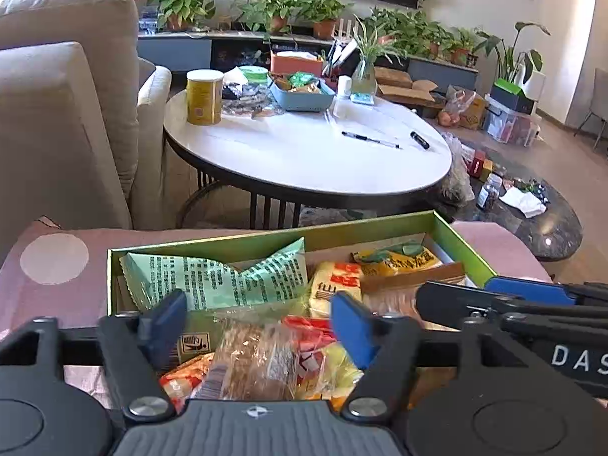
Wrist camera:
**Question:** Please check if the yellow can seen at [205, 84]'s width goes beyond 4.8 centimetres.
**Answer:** Yes

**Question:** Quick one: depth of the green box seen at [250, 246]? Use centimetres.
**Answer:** 25.9

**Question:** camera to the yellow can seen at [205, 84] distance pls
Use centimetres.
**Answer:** 80.7

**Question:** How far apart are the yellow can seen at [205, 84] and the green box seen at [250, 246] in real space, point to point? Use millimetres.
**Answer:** 639

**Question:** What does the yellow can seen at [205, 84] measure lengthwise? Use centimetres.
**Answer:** 13.2

